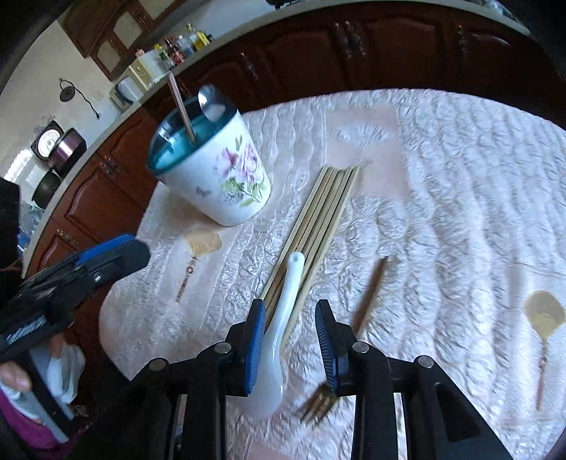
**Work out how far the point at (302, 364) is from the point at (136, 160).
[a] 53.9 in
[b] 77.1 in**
[a]

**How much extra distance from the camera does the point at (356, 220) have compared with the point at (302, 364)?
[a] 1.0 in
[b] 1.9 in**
[b]

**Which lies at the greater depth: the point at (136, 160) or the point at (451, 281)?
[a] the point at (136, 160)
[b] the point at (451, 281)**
[a]

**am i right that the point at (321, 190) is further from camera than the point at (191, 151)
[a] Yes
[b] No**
[a]

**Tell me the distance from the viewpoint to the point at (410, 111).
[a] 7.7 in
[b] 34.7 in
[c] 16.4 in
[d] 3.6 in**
[a]

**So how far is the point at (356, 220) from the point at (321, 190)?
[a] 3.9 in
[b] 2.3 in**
[b]

